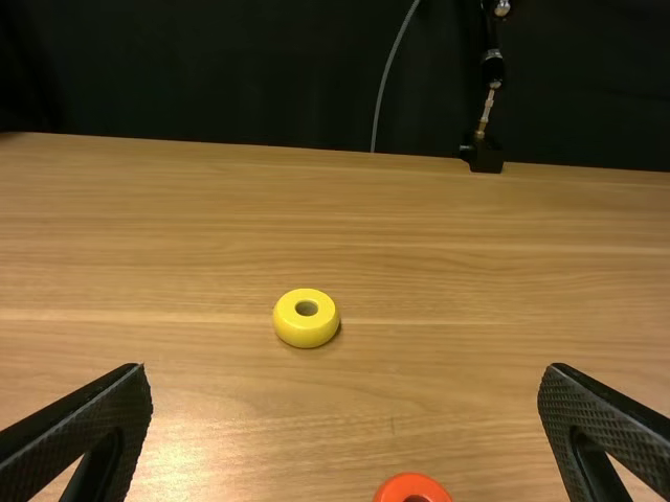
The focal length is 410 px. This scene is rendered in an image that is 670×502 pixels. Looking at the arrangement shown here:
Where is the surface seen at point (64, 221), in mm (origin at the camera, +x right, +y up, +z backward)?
(-266, 27, -394)

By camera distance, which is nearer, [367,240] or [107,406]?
[107,406]

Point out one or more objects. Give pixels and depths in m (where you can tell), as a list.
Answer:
- yellow ring (305, 332)
- brown table (209, 230): 0.403 m
- orange ring (408, 483)

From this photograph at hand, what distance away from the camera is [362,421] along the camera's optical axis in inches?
9.71

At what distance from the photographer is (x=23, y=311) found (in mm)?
294

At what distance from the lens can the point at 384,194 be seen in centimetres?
50.5

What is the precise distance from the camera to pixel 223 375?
265mm

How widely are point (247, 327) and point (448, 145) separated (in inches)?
20.23

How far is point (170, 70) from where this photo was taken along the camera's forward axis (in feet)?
1.970

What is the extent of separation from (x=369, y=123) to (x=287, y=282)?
0.397 m

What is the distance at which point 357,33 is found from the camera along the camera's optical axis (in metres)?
0.590

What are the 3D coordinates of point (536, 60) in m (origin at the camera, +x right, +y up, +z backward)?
(0.316, 0.303, -0.649)

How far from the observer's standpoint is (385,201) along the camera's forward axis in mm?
489

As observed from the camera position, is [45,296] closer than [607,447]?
No

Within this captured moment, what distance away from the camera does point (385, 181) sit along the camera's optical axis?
53.4cm

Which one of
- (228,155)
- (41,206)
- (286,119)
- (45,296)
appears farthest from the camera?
(286,119)

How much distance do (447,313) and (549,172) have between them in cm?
40.1

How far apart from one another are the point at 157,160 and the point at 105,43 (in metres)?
0.214
